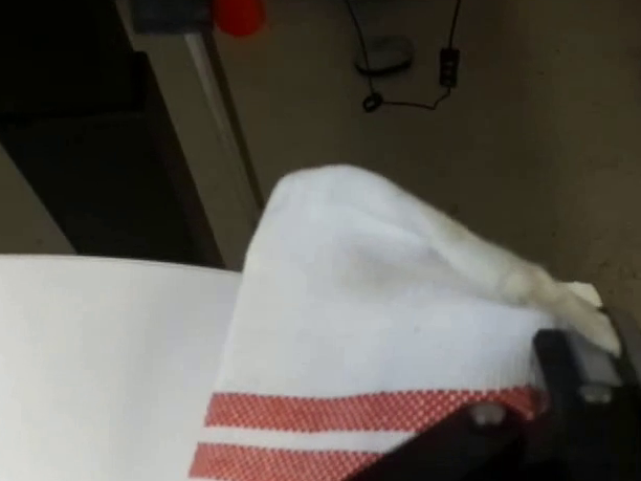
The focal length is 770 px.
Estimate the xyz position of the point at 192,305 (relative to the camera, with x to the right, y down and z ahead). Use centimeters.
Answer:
(-4.4, 2.3, 28.1)

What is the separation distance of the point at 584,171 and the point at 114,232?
86.2 cm

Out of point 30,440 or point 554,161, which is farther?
point 554,161

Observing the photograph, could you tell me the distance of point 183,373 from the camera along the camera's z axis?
269mm

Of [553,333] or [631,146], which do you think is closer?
[553,333]

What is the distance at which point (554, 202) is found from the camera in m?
1.159

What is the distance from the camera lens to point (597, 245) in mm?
1111

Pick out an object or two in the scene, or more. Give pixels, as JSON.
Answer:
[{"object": "towel", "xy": [389, 341]}]

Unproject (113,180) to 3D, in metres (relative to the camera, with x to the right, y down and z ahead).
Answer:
(-0.120, -0.035, 0.486)

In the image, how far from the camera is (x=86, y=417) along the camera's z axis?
265mm

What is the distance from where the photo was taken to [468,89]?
50.98 inches

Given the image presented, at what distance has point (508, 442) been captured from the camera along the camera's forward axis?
0.112 m

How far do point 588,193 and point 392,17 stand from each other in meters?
0.492

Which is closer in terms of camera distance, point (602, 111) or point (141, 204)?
point (141, 204)

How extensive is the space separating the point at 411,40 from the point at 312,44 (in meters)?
0.171

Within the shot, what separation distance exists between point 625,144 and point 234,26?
100.4 centimetres

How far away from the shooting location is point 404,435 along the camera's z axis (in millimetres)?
176

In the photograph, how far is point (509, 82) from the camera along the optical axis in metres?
1.297
